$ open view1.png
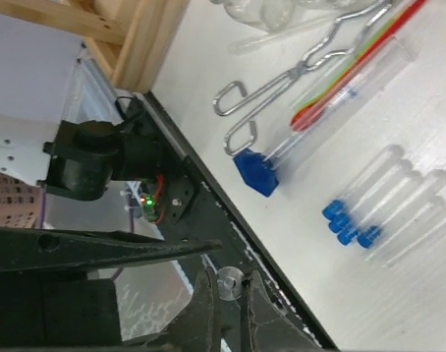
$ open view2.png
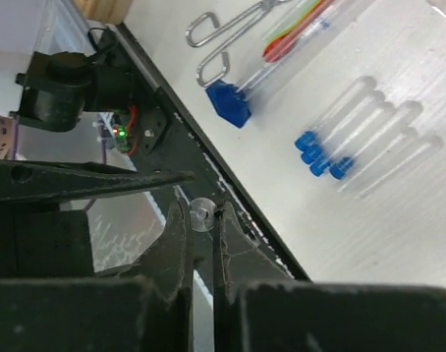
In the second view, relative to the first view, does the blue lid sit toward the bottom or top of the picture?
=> Top
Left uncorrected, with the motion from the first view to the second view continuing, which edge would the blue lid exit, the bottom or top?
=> Top
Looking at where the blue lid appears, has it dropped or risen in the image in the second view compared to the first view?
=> Risen
